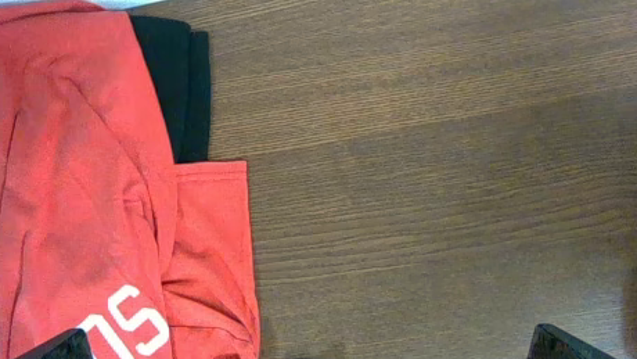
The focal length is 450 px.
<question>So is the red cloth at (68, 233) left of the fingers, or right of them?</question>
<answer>left</answer>
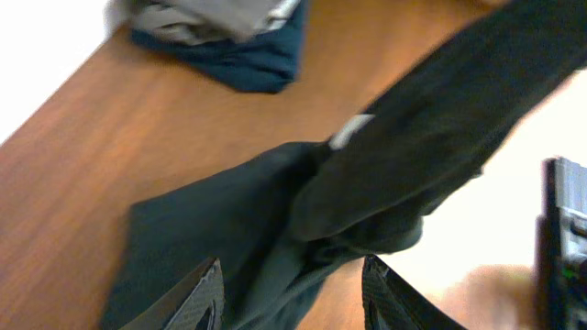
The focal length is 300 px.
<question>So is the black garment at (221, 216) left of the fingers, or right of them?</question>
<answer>left</answer>
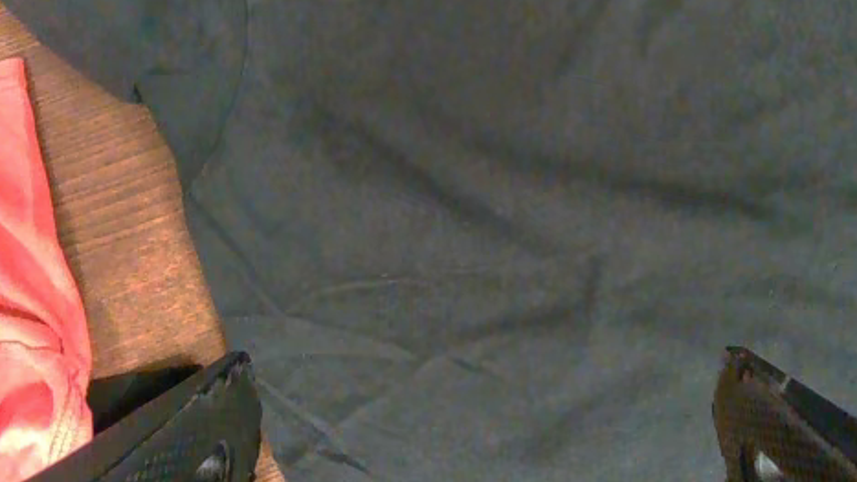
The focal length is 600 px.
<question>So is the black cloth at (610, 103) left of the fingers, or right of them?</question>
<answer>right</answer>
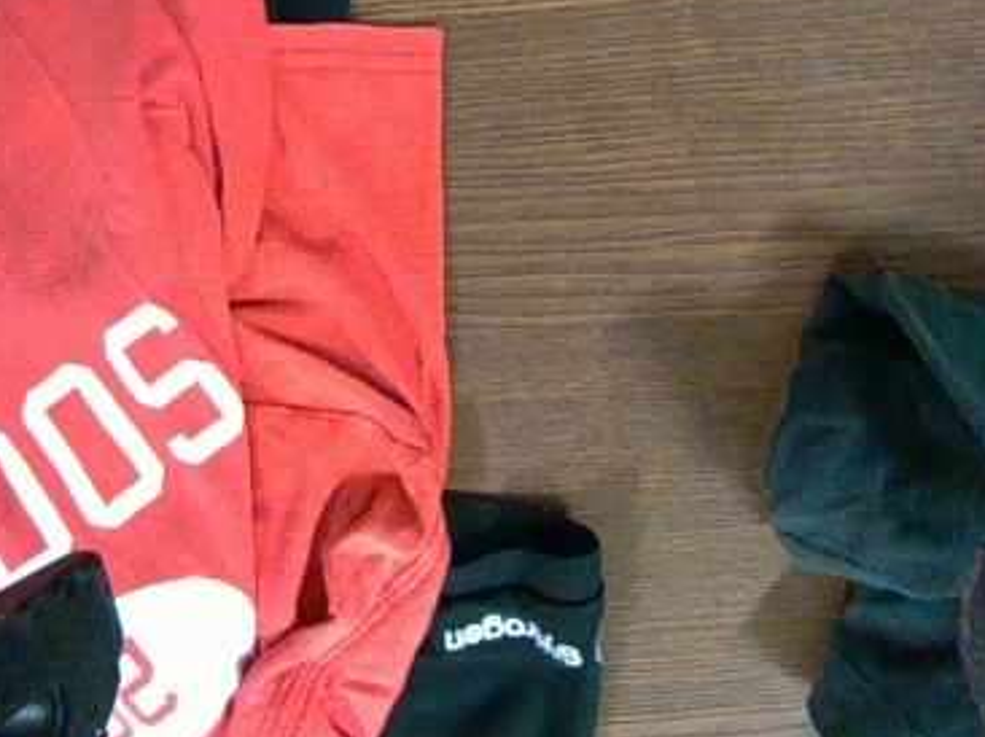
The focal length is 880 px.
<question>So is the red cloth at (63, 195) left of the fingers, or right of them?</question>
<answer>left</answer>
